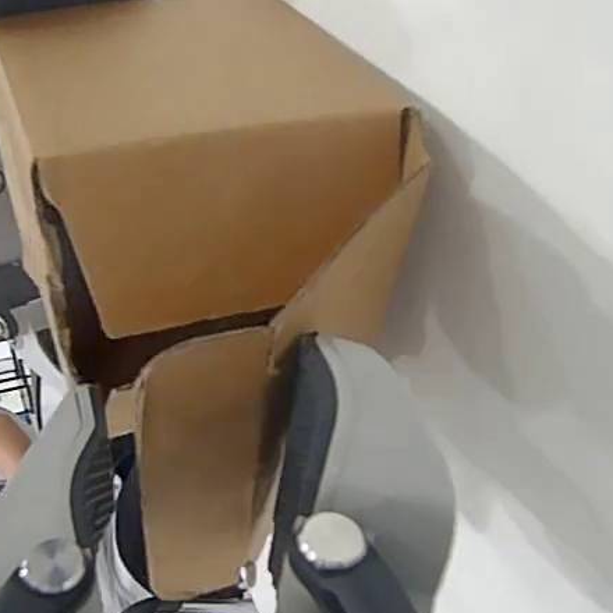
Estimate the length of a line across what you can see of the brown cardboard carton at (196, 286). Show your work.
Physical size ≈ 7.8 cm
Endpoints: (52, 318), (407, 240)
Size in the image = √((407 - 52)² + (318 - 240)²) = 363 px
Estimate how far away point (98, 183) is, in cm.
12.2
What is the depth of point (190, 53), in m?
0.152
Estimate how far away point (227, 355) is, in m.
0.117
